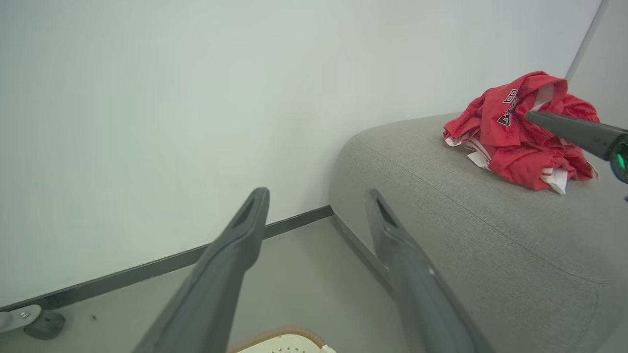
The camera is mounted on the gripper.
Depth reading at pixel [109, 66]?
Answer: 359mm.
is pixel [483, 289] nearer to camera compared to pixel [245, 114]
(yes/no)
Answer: Yes.
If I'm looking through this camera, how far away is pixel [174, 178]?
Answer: 502mm.
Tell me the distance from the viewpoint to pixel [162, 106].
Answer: 425mm.
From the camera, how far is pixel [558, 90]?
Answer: 362mm.
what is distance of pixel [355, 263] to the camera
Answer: 676mm.
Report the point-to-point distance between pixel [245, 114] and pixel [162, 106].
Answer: 154mm.
